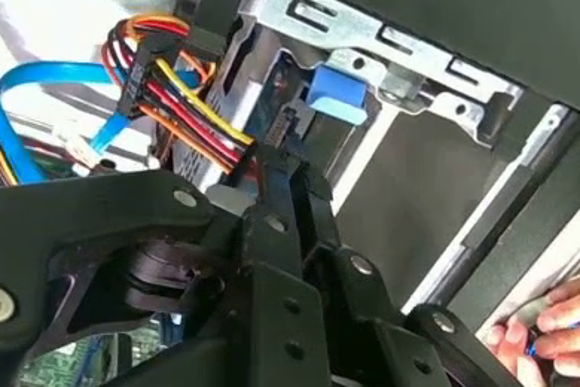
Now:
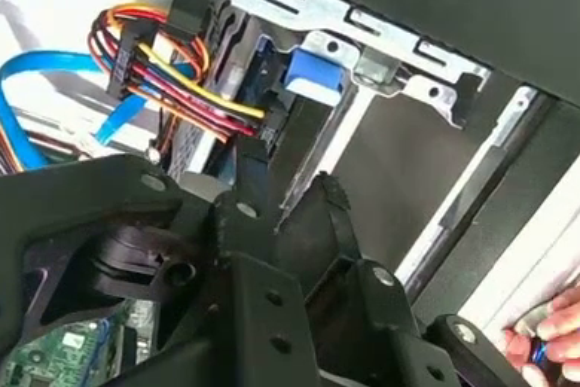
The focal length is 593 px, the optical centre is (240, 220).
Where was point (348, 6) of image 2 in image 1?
[380, 24]
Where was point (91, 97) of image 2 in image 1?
[78, 97]
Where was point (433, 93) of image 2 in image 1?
[460, 110]
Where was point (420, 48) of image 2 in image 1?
[452, 67]
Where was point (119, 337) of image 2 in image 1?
[114, 343]
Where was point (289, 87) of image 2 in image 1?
[312, 105]
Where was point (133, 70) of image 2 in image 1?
[147, 88]
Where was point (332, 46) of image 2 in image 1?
[358, 63]
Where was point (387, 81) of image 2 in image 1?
[410, 96]
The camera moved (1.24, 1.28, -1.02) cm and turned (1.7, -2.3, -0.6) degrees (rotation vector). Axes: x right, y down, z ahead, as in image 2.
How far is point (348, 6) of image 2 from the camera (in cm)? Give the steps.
Match in image 1: (380, 24)
Lens distortion: small
With the camera's turn undone = (380, 24) rotated by (-1.7, 2.3, 0.6) degrees = (406, 43)
Parallax in x = 406 - 348 = 58 px
Pixels from centre = 406 - 240 = 166 px
Depth = (focal length * move right - pixels from centre * move ahead) / parallax = (593 * 1.24 - 166 * (-1.02)) / 58 = (735.32 - (-169.32)) / 58 = 904.64 / 58 = 15.6 cm
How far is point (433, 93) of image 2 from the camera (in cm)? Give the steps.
Match in image 1: (460, 110)
Lens distortion: small
With the camera's turn undone = (460, 110) rotated by (-1.7, 2.3, 0.6) degrees = (487, 129)
Parallax in x = 487 - 433 = 54 px
Pixels from centre = 487 - 240 = 247 px
Depth = (focal length * move right - pixels from centre * move ahead) / parallax = (593 * 1.24 - 247 * (-1.02)) / 54 = (735.32 - (-251.94)) / 54 = 987.26 / 54 = 18.3 cm
